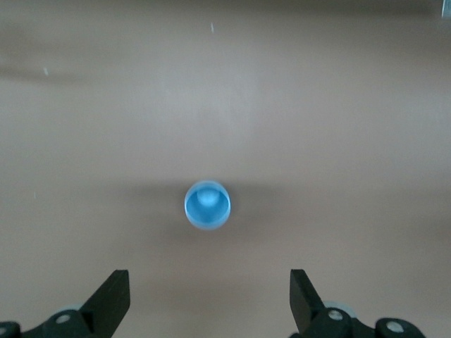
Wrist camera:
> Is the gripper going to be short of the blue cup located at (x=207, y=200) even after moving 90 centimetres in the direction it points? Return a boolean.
false
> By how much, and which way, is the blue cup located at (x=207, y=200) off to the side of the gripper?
31 millimetres to the left
